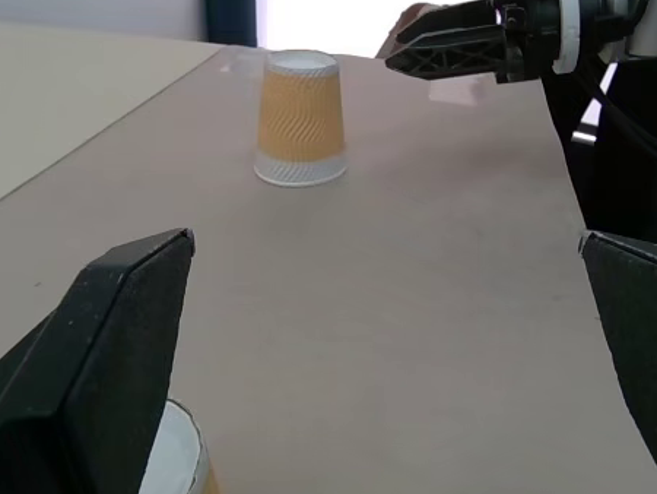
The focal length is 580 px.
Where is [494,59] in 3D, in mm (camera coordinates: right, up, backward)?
(107, 121, -362)

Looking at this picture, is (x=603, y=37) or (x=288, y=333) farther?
(x=603, y=37)

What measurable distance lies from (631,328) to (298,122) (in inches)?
13.06

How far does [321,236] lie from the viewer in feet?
1.175

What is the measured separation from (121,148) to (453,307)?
30.3 centimetres

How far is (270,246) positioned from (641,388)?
0.276m

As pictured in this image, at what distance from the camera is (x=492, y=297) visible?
0.310m

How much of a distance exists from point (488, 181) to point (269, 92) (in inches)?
6.80

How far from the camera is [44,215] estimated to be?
14.65 inches

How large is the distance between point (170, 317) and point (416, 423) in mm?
172

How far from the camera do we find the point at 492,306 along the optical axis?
0.303 metres

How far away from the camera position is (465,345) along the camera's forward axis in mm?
278

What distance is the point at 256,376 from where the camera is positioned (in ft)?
0.854

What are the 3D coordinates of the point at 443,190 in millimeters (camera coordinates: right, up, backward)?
(82, 41, -412)

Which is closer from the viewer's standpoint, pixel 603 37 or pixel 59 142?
pixel 603 37

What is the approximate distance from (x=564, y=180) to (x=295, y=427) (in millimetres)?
297

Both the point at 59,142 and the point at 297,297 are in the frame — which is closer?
the point at 297,297

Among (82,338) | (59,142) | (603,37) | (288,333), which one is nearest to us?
(82,338)

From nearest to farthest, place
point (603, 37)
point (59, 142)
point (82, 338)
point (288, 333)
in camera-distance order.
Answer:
point (82, 338), point (288, 333), point (603, 37), point (59, 142)

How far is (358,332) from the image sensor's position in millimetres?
285

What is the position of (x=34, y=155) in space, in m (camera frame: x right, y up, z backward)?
(-0.229, 0.071, -0.446)

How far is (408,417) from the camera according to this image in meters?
0.242

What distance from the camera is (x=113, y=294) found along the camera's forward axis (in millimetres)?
73
